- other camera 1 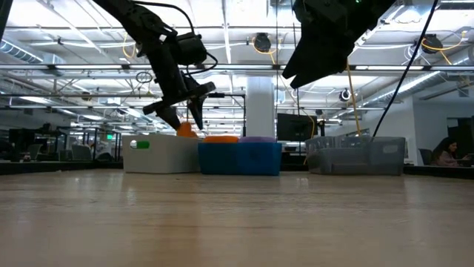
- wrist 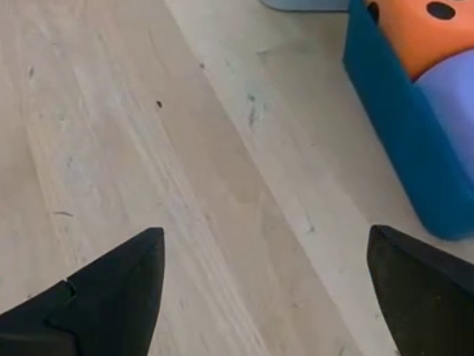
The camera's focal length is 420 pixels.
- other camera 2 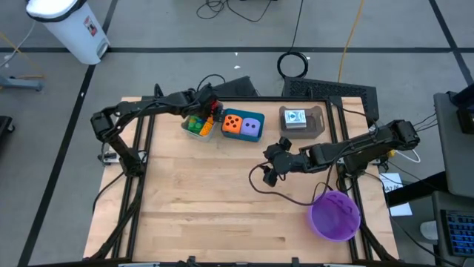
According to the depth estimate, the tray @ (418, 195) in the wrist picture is 270 millimetres from the camera.
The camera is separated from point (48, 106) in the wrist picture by 311 millimetres.
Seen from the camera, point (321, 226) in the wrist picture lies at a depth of 275 millimetres.
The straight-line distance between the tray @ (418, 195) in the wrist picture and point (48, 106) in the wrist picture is 269 millimetres.
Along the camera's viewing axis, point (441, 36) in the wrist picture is 244 millimetres out.
